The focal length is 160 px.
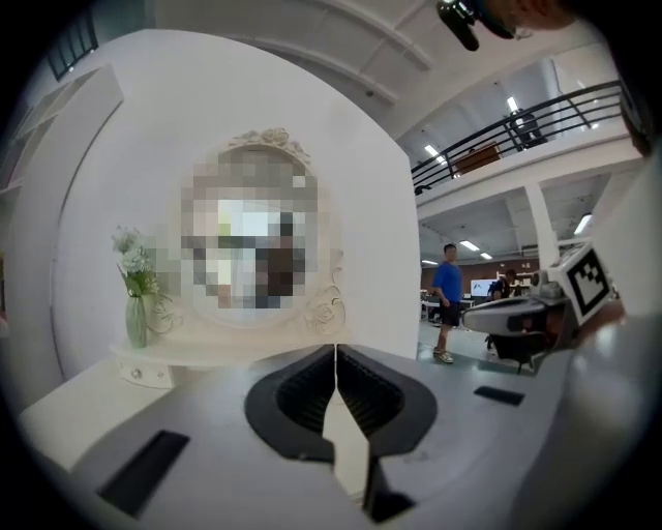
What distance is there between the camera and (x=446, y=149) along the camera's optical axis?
2.187 metres

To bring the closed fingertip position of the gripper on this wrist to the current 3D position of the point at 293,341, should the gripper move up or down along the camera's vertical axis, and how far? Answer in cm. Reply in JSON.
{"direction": "down", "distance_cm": 19.0}

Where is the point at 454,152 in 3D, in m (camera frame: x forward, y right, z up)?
(2.224, 2.417, 2.245)

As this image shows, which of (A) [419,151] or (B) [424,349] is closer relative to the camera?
(B) [424,349]

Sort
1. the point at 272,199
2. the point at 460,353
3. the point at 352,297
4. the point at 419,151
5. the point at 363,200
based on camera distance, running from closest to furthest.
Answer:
the point at 272,199 → the point at 352,297 → the point at 363,200 → the point at 460,353 → the point at 419,151

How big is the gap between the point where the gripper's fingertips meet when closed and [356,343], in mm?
569

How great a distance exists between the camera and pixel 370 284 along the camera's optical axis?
67.1cm

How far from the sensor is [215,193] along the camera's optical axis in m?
0.408

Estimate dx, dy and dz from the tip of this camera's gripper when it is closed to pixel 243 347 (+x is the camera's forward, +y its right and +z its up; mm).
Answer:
(268, -264, -182)

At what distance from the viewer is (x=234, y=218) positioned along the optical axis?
434 millimetres

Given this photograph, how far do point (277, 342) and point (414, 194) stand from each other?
1.148m

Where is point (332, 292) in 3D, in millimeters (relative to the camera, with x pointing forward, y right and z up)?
(536, -3, -96)

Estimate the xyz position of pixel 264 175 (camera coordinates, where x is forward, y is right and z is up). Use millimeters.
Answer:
(490, -250, 324)

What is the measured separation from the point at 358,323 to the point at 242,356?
444 millimetres

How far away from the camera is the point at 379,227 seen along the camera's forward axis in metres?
0.730

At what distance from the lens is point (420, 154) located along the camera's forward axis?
377.0 cm

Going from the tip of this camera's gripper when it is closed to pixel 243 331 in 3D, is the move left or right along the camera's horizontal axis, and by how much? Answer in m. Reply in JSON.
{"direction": "left", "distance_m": 0.271}

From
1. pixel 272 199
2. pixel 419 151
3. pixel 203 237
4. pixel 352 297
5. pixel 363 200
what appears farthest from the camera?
pixel 419 151

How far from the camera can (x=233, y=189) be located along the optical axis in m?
0.437

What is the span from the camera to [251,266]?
0.447 meters

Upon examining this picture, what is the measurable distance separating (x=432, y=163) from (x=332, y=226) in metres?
3.751

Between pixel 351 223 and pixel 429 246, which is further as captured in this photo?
pixel 429 246

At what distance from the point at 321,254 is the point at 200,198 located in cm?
44.5

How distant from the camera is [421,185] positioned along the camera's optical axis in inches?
114.89

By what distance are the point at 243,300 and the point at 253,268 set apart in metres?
0.102

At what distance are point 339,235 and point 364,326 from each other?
39.8 centimetres
